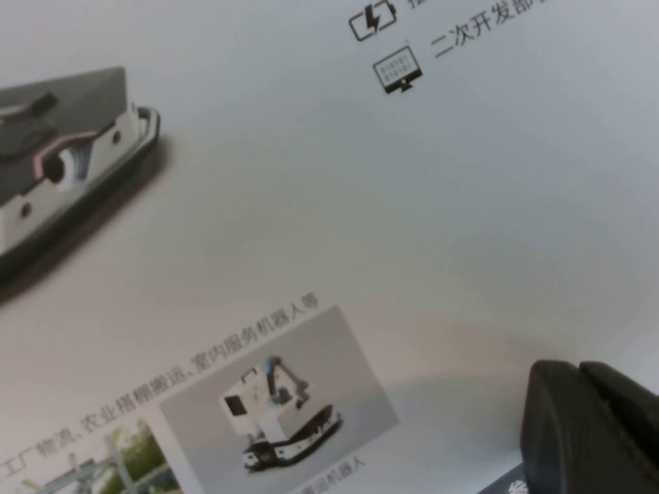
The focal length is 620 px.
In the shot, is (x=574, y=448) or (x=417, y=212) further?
(x=417, y=212)

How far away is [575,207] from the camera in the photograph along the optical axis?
12.8cm

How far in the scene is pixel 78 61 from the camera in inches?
4.67

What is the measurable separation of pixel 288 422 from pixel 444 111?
69mm

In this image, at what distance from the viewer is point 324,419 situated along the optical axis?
0.120 meters

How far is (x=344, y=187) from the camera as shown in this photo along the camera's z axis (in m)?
0.123

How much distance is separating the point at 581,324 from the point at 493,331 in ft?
0.060

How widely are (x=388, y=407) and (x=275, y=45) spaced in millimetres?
74

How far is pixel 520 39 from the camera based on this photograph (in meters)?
0.129

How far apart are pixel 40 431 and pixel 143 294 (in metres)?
0.030

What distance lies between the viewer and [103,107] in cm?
11.8

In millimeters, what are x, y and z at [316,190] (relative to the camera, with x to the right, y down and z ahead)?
(-2, -13, 122)

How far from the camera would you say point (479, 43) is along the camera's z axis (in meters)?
0.128

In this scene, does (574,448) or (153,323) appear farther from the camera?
(153,323)

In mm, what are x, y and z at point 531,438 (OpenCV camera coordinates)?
(36, 32, 108)

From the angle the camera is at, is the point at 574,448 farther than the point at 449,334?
No

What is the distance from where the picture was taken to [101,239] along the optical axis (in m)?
0.117

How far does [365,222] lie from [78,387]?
0.203 ft

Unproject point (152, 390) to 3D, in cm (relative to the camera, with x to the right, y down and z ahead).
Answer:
(-3.2, 2.5, 11.6)

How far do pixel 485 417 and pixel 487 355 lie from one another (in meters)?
0.012

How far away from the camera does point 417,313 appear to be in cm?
12.3
